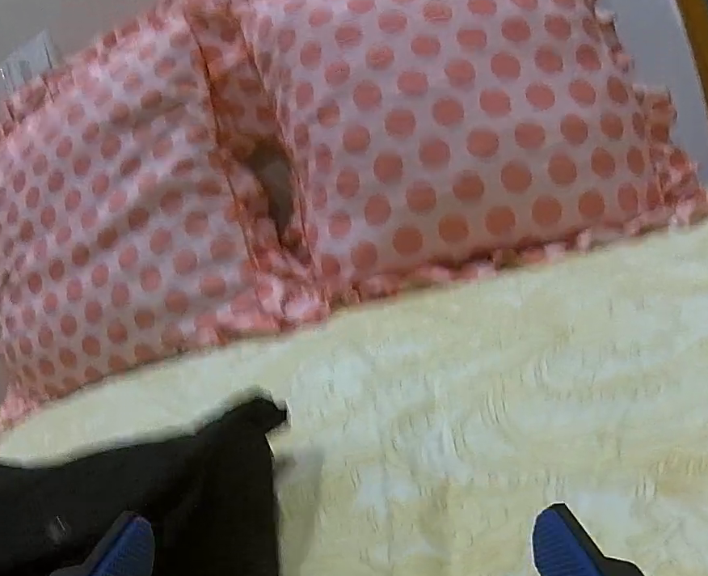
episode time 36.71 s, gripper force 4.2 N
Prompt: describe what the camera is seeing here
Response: Two ruffled pillows with a dotted print sit on a pale yellow bed cover, with a dark piece of fabric at the lower left and the gripper's fingertips at the bottom edge.

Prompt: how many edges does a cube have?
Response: A cube has 12 edges.

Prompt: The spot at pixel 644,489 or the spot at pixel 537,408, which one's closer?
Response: the spot at pixel 644,489

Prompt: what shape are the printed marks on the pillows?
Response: They're round dots.

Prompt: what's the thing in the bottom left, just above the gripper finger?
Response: It looks like a piece of black fabric, maybe clothing.

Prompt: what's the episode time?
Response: The episode time is 36.71 s.

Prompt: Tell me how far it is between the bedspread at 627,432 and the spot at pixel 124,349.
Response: 0.507 m

